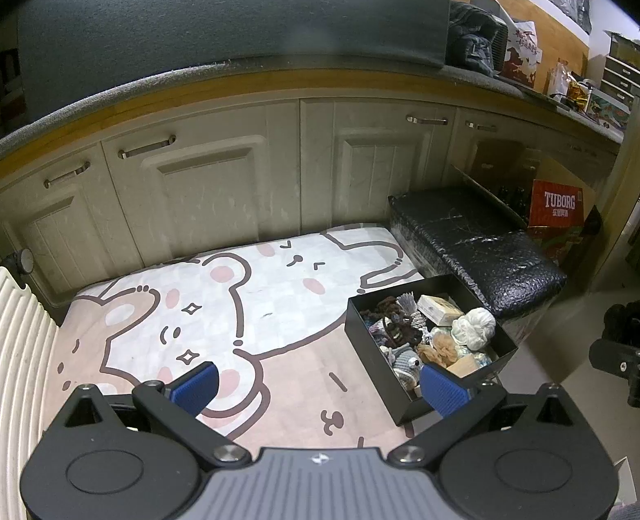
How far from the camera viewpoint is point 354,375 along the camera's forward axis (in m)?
0.40

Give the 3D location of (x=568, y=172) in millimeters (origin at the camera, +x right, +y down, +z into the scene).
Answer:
(677, -265, 605)

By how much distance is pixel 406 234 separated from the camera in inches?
23.84

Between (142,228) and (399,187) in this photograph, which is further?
(399,187)

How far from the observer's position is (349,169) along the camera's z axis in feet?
1.96

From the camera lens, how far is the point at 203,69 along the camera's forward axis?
35.9 centimetres

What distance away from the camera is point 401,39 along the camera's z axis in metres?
0.41

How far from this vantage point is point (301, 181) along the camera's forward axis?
0.58 metres

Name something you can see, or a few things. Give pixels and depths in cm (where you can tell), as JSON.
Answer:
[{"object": "tan card box", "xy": [439, 310], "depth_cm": 42.3}, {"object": "white yarn ball", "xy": [475, 327], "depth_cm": 38.9}, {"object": "ribbed white radiator", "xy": [14, 355]}, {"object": "cartoon-bear mat", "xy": [222, 306], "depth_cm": 49.3}, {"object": "black box", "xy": [363, 339], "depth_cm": 39.5}]

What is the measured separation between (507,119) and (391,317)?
62.0 cm

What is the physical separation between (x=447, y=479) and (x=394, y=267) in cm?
55.5

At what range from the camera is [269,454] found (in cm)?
5.7

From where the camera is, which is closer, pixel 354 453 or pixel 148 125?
pixel 354 453

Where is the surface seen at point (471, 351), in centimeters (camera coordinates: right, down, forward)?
(22.4, 12.9, 39.4)

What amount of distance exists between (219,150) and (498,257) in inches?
20.81

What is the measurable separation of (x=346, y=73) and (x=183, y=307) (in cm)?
48.4

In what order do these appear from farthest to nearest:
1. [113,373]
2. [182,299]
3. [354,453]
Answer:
1. [182,299]
2. [113,373]
3. [354,453]

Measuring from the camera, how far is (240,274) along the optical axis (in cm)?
55.4
